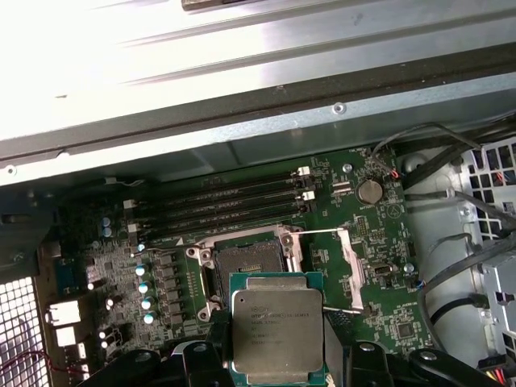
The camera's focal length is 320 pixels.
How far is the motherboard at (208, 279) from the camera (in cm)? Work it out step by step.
Physical size ≈ 27.7 cm
Endpoints: (97, 298), (411, 245)
Size in the image = √((411 − 97)² + (298 − 245)²) = 318 px
Distance from the camera = focal length × physical size / size in the image = 320 × 27.7 / 318 = 27.9 cm
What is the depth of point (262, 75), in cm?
29.5
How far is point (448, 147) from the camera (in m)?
0.284
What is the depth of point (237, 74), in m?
0.295
